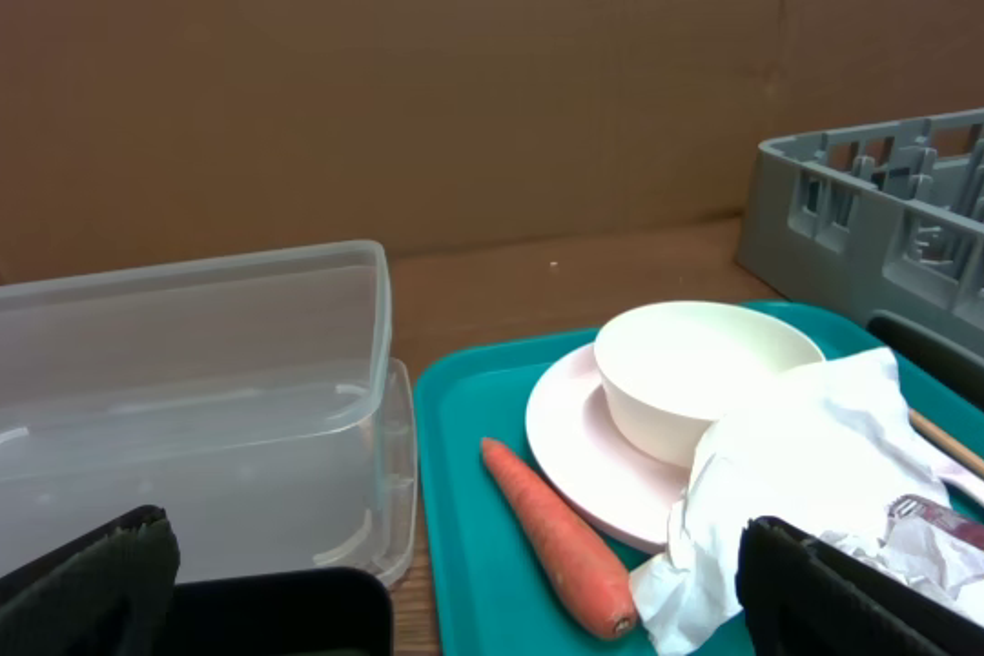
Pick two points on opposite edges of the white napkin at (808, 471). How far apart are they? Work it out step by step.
Physical span ~ 13.7 cm
Endpoints: (632, 573), (907, 414)
Apparent span = sqrt((907 - 632)**2 + (573 - 414)**2) = 318 px
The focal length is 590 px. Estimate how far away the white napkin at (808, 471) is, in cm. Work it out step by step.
Distance = focal length * physical span / apparent span = 590 * 13.7 / 318 = 25.4 cm
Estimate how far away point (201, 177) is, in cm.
55.9
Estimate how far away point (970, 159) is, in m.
0.52
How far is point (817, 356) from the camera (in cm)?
31.0
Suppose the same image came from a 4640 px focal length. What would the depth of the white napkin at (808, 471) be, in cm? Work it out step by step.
Distance = focal length * physical span / apparent span = 4640 * 13.7 / 318 = 199.9 cm
